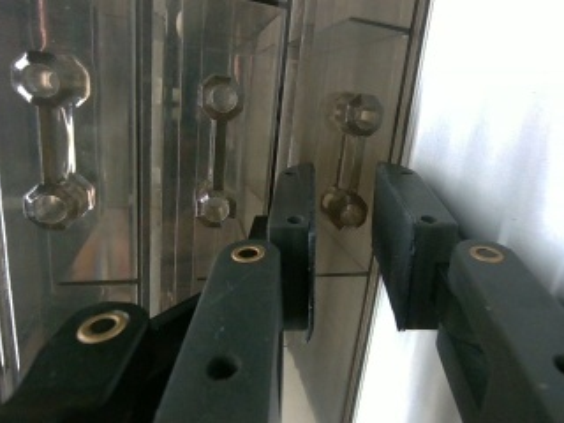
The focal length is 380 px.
the spot at (485, 194) distance from viewpoint ... 8.0 centimetres
the spot at (318, 96) depth ... 9.9 centimetres
lens-to-spot at (460, 143) distance ... 8.8 centimetres
camera depth of the spot at (418, 284) ... 7.5 centimetres
est. distance the spot at (474, 150) to the spot at (115, 22) ... 8.2 centimetres
